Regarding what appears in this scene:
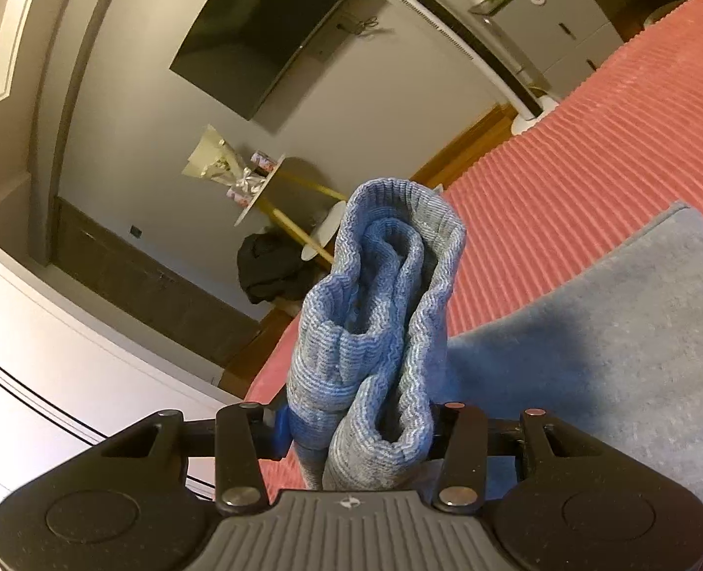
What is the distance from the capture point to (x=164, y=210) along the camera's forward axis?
2433 millimetres

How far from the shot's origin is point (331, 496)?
0.191 feet

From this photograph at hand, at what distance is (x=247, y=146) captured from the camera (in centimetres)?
204.8

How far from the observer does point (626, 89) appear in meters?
0.35

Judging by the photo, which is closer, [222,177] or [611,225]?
[611,225]

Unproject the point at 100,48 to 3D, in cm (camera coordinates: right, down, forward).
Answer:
(-157.5, -152.4, 154.4)

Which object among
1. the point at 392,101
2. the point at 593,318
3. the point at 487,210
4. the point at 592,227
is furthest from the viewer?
the point at 392,101

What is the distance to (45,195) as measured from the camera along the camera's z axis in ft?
7.36

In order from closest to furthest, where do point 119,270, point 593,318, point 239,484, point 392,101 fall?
point 239,484 → point 593,318 → point 392,101 → point 119,270

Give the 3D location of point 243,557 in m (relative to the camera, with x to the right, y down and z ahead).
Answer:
(-0.016, 0.040, 0.042)

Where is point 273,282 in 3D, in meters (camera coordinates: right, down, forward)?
(-0.451, -0.019, 2.093)

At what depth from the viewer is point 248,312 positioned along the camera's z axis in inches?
121.58

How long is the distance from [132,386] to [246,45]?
188.9cm

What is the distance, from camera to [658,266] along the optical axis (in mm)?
212

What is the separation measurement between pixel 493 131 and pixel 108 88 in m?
2.38

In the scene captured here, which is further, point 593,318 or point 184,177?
point 184,177

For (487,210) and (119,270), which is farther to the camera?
(119,270)

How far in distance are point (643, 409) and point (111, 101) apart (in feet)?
9.05

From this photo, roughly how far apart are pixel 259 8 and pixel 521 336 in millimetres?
1870

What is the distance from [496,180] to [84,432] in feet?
7.14

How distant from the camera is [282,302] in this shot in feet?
7.65

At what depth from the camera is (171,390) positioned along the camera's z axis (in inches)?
70.46

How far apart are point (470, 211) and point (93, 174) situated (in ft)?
9.35
